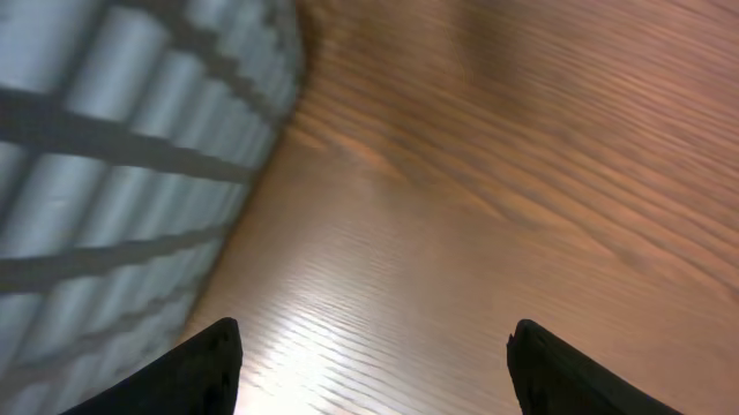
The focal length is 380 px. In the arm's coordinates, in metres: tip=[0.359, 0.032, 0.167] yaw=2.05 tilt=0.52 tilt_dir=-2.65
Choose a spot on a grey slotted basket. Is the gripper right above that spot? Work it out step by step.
Grey slotted basket: pixel (150, 82)
Spot straight below the gripper: (369, 269)
Gap right in the image ≈ -0.060 m
Gap up in the image ≈ 0.067 m
Image right, in the arm's axes = (cos(yaw), sin(yaw)) = (cos(2.05), sin(2.05)) = (-0.461, 0.887)
Image up, in the arm's axes = (-sin(yaw), cos(yaw)) = (-0.887, -0.461)
Move = gap right × image right + gap up × image up = -0.060 × (-0.461, 0.887) + 0.067 × (-0.887, -0.461) = (-0.032, -0.084) m
Target = tip + move = (0.359, 0.032) + (-0.032, -0.084) = (0.327, -0.052) m
Distance to move = √((-0.032)² + (-0.084)²) = 0.090 m
Lined up (within 0.02 m)? 0.090 ≥ 0.02, so no
